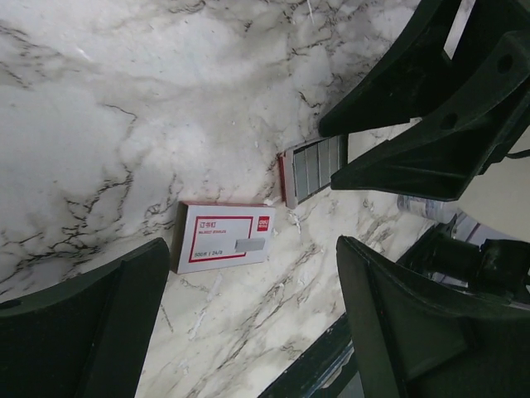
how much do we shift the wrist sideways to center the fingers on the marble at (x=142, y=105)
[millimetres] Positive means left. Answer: 50
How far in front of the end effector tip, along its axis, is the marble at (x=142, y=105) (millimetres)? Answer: 50
